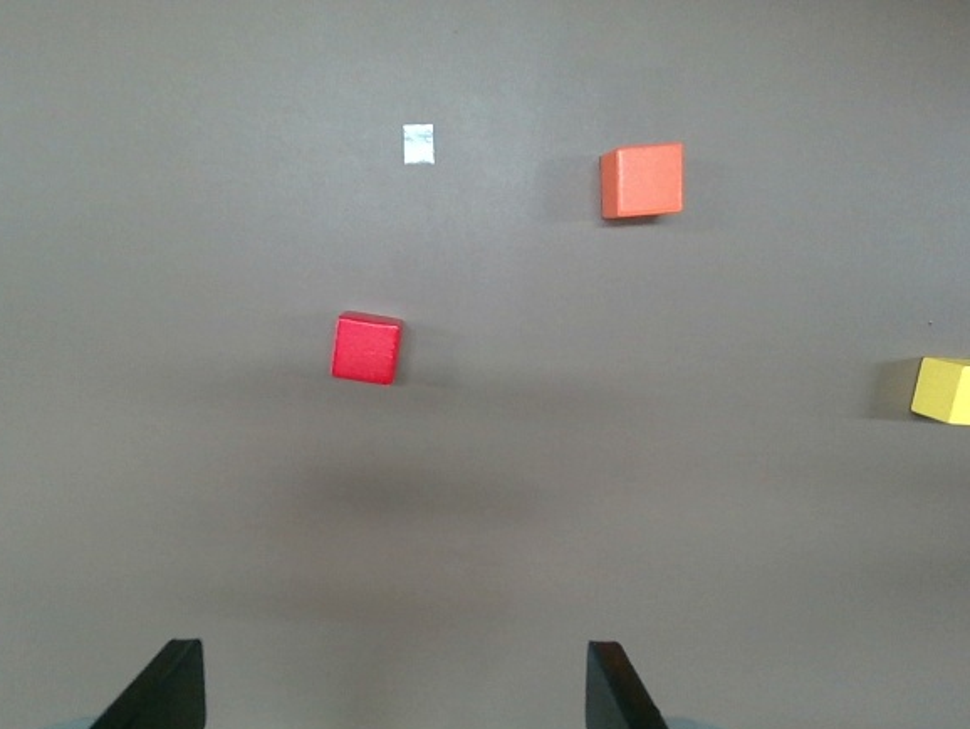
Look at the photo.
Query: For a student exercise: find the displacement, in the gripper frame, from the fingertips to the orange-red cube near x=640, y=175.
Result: The move is 16.1 centimeters to the right, 20.9 centimeters up and 34.0 centimeters forward.
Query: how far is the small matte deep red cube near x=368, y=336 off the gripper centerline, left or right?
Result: 4.5 centimeters to the left, more or less.
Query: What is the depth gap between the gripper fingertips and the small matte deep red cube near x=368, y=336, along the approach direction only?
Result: Looks like 35.8 centimeters.
